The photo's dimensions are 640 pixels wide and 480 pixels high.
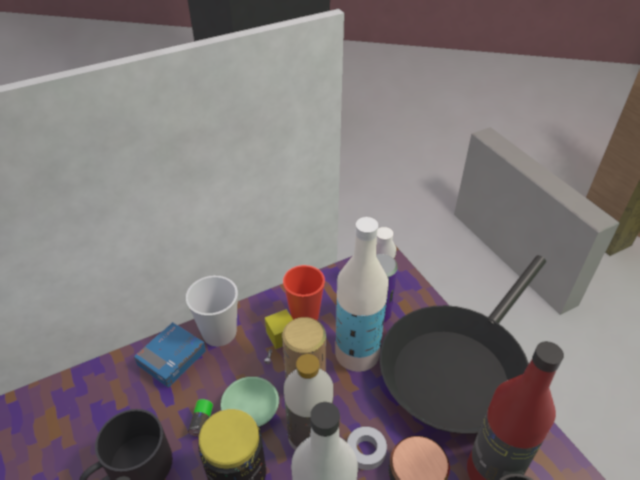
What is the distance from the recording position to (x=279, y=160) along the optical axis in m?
1.227

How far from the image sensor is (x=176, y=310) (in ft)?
4.476

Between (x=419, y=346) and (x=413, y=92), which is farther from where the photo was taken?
(x=413, y=92)

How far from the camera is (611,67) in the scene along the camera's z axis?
11.613 ft

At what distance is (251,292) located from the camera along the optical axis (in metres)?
1.456

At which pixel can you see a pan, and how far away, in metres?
(453, 359), 0.981 metres

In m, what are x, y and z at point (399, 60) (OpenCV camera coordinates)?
(0.498, -1.123, 3.608)

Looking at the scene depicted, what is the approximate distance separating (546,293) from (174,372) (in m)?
1.663

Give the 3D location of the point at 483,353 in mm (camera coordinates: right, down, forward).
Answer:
(281, 195, 989)

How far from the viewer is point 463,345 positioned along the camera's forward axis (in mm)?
1001

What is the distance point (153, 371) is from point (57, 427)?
0.163 m

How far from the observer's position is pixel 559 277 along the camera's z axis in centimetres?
209.7

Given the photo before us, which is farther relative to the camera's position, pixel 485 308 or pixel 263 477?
pixel 485 308

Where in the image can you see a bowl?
(252,398)

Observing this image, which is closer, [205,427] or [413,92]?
[205,427]

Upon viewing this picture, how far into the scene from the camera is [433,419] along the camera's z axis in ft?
2.958

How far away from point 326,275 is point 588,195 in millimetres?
1954

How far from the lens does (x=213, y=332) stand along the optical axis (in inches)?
38.11

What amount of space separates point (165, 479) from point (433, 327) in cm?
50.1
